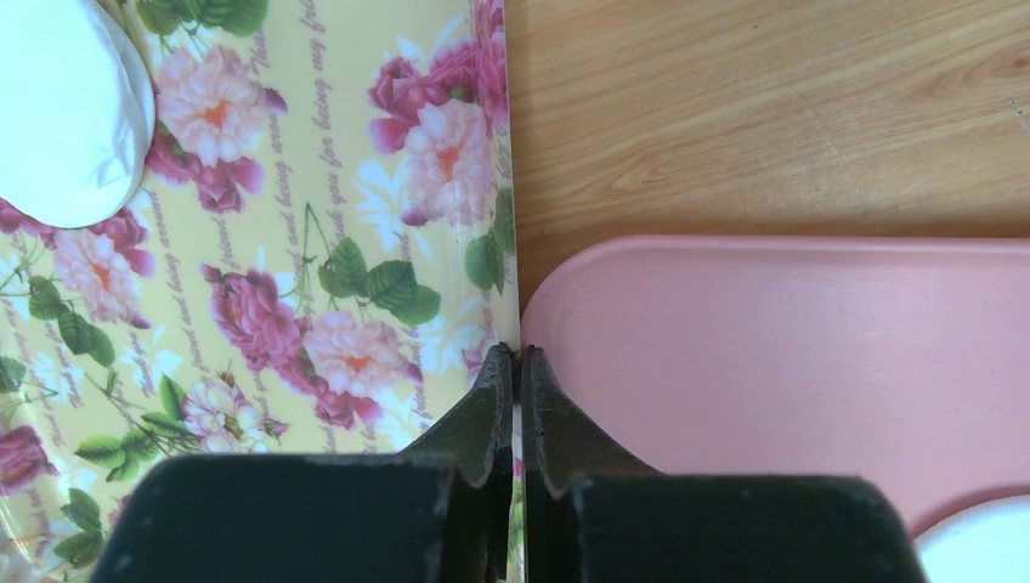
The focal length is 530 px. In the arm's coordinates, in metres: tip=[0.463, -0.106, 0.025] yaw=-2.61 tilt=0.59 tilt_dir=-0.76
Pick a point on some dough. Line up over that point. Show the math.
Dough: pixel (77, 96)
Spot straight below the gripper: (523, 349)
Offset right in the image ≈ -0.118 m
Offset up in the image ≈ 0.069 m
Image right, in the arm's axes = (cos(yaw), sin(yaw)) = (cos(-2.61), sin(-2.61)) = (-0.862, -0.507)
Image up, in the arm's axes = (-sin(yaw), cos(yaw)) = (0.507, -0.862)
Move = offset right × image right + offset up × image up = -0.118 × (-0.862, -0.507) + 0.069 × (0.507, -0.862) = (0.137, 0.000) m
Goal = tip + move = (0.463, -0.106) + (0.137, 0.000) = (0.600, -0.106) m
Length of the move = √(0.137² + 0.000²) = 0.137 m
Lined up before the move (within 0.02 m)? 0.137 ≥ 0.02, so no
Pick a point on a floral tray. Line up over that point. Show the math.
Floral tray: pixel (270, 316)
Spot straight below the gripper: (523, 349)
Offset right in the image ≈ -0.079 m
Offset up in the image ≈ 0.005 m
Image right, in the arm's axes = (cos(yaw), sin(yaw)) = (cos(-2.61), sin(-2.61)) = (-0.862, -0.507)
Image up, in the arm's axes = (-sin(yaw), cos(yaw)) = (0.507, -0.862)
Move = offset right × image right + offset up × image up = -0.079 × (-0.862, -0.507) + 0.005 × (0.507, -0.862) = (0.071, 0.036) m
Goal = tip + move = (0.463, -0.106) + (0.071, 0.036) = (0.534, -0.070) m
Length of the move = √(0.071² + 0.036²) = 0.080 m
Lined up before the move (within 0.02 m)? 0.080 ≥ 0.02, so no
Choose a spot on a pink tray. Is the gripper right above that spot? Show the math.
Pink tray: pixel (759, 355)
Spot straight below the gripper: (523, 349)
Offset right in the image ≈ 0.067 m
Offset up in the image ≈ 0.002 m
Image right, in the arm's axes = (cos(yaw), sin(yaw)) = (cos(-2.61), sin(-2.61)) = (-0.862, -0.507)
Image up, in the arm's axes = (-sin(yaw), cos(yaw)) = (0.507, -0.862)
Move = offset right × image right + offset up × image up = 0.067 × (-0.862, -0.507) + 0.002 × (0.507, -0.862) = (-0.057, -0.036) m
Goal = tip + move = (0.463, -0.106) + (-0.057, -0.036) = (0.406, -0.142) m
Length of the move = √((-0.057)² + (-0.036)²) = 0.067 m
Lined up (within 0.02 m)? 0.067 ≥ 0.02, so no
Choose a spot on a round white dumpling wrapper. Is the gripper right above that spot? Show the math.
Round white dumpling wrapper: pixel (974, 549)
Spot straight below the gripper: (523, 349)
Offset right in the image ≈ 0.140 m
Offset up in the image ≈ -0.058 m
Image right, in the arm's axes = (cos(yaw), sin(yaw)) = (cos(-2.61), sin(-2.61)) = (-0.862, -0.507)
Image up, in the arm's axes = (-sin(yaw), cos(yaw)) = (0.507, -0.862)
Move = offset right × image right + offset up × image up = 0.140 × (-0.862, -0.507) + (-0.058) × (0.507, -0.862) = (-0.150, -0.021) m
Goal = tip + move = (0.463, -0.106) + (-0.150, -0.021) = (0.313, -0.127) m
Length of the move = √((-0.150)² + (-0.021)²) = 0.151 m
Lined up (within 0.02 m)? 0.151 ≥ 0.02, so no
